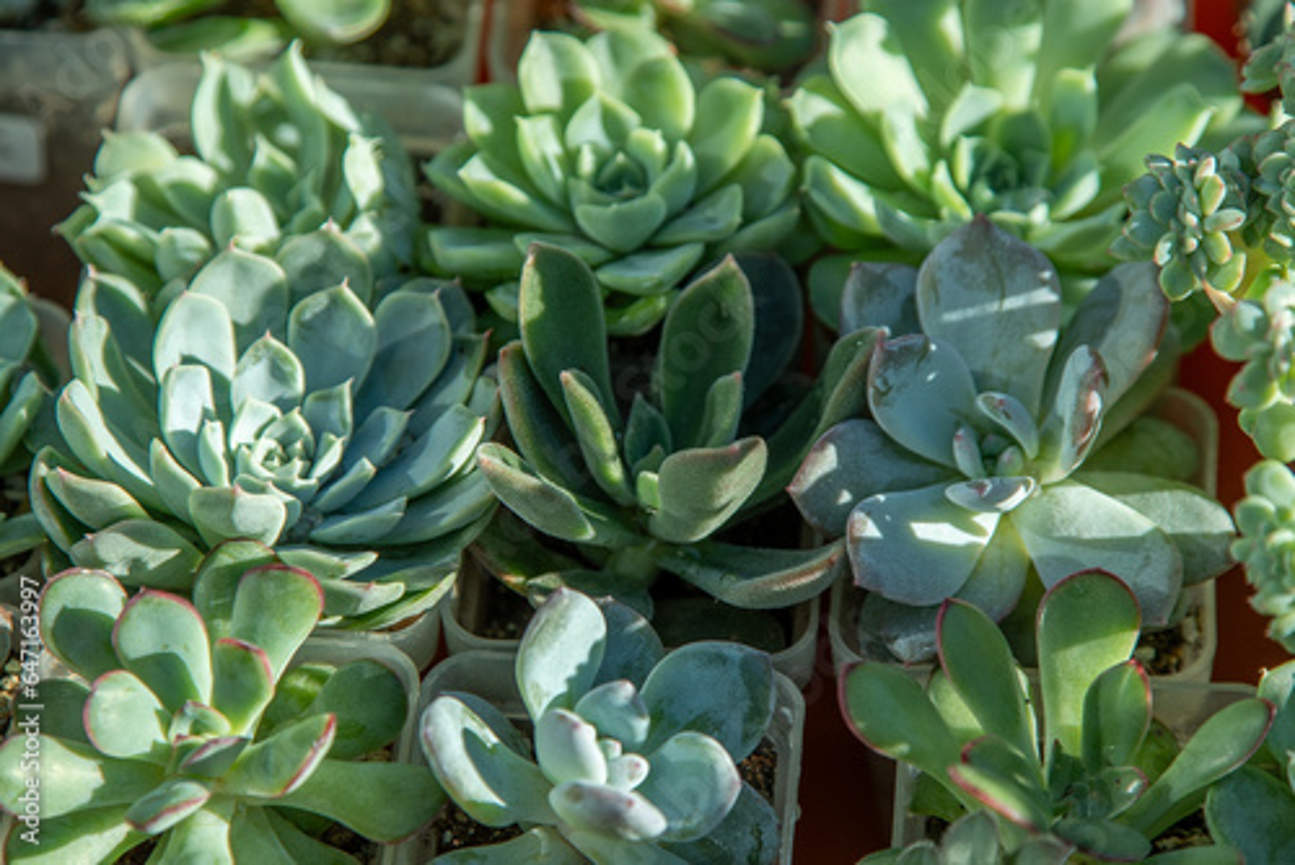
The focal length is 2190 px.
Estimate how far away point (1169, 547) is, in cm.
41.3
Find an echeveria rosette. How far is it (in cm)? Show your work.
Position in the image: (273, 428)
Endpoints: (60, 423), (485, 433)
Size in the image = √((485 - 60)² + (433 - 423)²) = 425 px
Actual size ≈ 8.4 cm
Distance from the camera = focal length × actual size / size in the image = 2190 × 8.4 / 425 = 43.3 cm
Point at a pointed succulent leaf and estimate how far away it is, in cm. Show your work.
Position in the image: (703, 348)
Endpoints: (674, 444), (731, 260)
Size in the image = √((731 - 674)² + (444 - 260)²) = 193 px
Actual size ≈ 3.8 cm
Distance from the camera = focal length × actual size / size in the image = 2190 × 3.8 / 193 = 43.1 cm
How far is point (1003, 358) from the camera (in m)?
0.431
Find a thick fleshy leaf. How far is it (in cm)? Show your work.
Position in the image: (993, 309)
Endpoints: (957, 231), (1037, 415)
Size in the image = √((1037 - 957)² + (415 - 231)²) = 201 px
Actual size ≈ 4.0 cm
Distance from the camera = focal length × actual size / size in the image = 2190 × 4.0 / 201 = 43.6 cm
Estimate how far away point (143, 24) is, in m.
0.535
